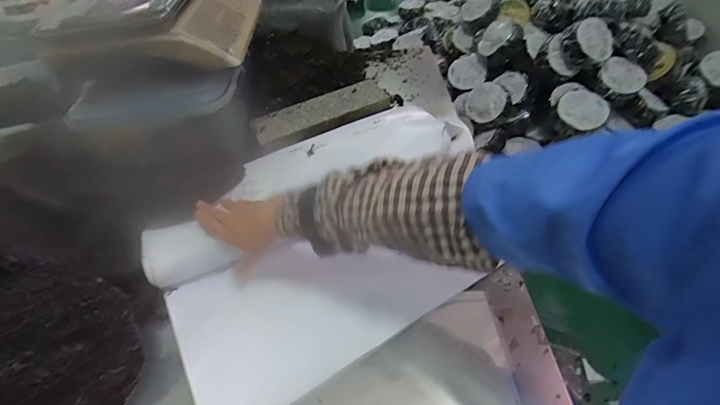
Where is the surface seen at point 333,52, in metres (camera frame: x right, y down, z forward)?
(-0.071, -0.401, 1.043)

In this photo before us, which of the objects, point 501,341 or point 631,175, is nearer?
point 631,175

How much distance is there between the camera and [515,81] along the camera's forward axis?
1575 millimetres

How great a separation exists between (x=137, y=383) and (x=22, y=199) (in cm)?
29.8

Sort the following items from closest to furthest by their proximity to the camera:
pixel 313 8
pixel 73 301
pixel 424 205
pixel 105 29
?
pixel 424 205, pixel 73 301, pixel 105 29, pixel 313 8

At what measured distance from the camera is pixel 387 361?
1.606 ft

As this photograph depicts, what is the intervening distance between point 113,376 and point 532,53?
5.301 feet

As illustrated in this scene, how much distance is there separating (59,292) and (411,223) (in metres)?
0.402

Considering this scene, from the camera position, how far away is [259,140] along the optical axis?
79.3 centimetres

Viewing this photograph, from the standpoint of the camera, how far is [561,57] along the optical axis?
1.454 meters

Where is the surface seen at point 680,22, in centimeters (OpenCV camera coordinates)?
(131.2, -73.7, 159.8)

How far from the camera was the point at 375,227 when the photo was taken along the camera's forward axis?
37.0 cm

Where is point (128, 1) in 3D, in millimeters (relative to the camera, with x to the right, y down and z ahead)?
(-454, -394, 766)

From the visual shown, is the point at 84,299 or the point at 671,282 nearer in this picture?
the point at 671,282

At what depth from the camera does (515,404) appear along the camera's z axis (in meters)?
0.443

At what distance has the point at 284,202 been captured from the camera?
460mm

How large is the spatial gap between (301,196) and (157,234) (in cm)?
28.2

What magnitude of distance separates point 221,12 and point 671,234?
815 millimetres

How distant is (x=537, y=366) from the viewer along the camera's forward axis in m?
0.459

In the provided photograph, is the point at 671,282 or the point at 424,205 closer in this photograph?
the point at 671,282

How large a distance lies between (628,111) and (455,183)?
149.2cm

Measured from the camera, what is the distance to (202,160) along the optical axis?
30.59 inches

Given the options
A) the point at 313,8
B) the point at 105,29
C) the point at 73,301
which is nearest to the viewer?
the point at 73,301
